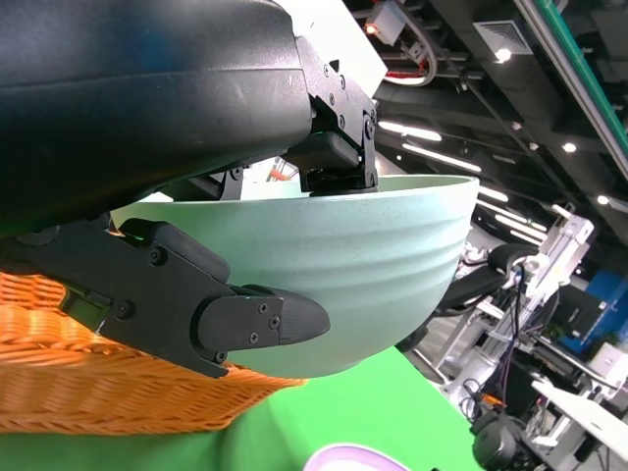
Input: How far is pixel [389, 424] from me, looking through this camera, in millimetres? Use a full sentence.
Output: The depth of pixel [389, 424] is 497 millimetres.
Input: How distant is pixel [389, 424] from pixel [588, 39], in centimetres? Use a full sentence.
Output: Measured in 3D, the distance from pixel [588, 39] to pixel [389, 424] is 430.1 centimetres.
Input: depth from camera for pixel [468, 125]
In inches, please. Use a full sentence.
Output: From the lens, pixel [468, 125] is about 224.5 inches away.
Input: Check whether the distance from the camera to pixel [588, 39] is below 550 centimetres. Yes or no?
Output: yes
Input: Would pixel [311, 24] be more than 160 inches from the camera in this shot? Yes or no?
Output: no
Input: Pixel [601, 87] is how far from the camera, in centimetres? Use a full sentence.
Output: Relative to the camera, pixel [601, 87] sits at a depth of 393.1 centimetres.
